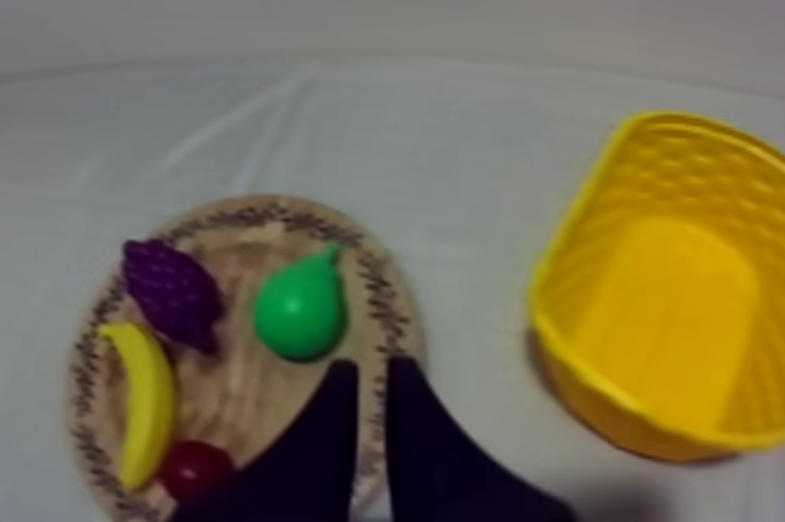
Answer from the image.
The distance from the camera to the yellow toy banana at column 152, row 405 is 378 mm.
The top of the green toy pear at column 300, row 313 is 60 mm above the table.
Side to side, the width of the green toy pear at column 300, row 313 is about 62 mm.
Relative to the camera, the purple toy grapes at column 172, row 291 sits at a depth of 410 mm.
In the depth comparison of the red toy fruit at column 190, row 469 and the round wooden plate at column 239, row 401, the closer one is the red toy fruit.
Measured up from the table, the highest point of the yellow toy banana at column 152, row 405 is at 36 mm.
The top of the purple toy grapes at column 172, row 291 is 51 mm above the table.
